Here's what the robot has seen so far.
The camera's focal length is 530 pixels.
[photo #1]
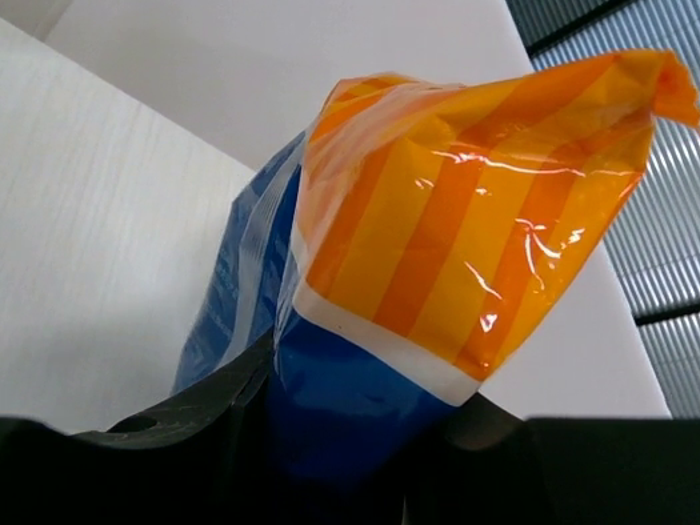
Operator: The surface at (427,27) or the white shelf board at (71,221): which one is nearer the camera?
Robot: The white shelf board at (71,221)
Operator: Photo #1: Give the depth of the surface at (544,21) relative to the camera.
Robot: 1.696 m
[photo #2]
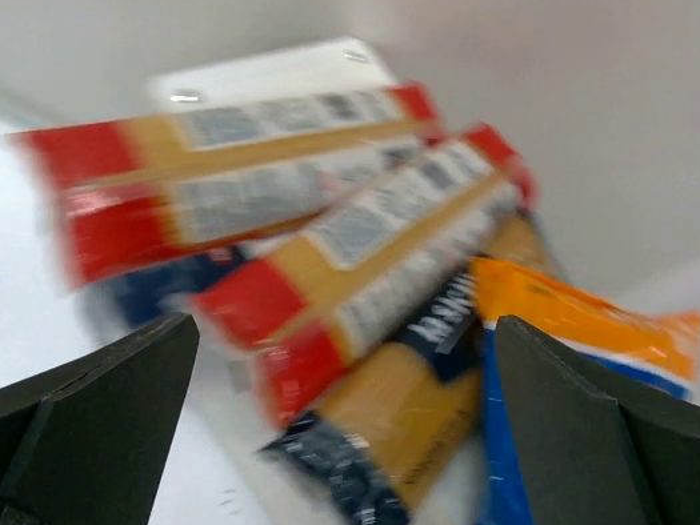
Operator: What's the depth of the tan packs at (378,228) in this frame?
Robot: 0.317 m
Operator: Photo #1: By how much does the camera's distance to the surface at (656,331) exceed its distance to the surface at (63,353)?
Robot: 1.454 m
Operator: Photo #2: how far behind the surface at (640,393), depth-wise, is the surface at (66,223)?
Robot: 0.163 m
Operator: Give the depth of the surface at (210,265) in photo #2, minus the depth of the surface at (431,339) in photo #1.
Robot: 0.210 m
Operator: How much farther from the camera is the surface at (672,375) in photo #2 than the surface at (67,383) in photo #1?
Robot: 0.082 m
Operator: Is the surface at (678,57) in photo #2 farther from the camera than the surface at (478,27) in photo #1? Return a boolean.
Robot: True
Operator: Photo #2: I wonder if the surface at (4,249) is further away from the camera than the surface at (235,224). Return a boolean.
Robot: True
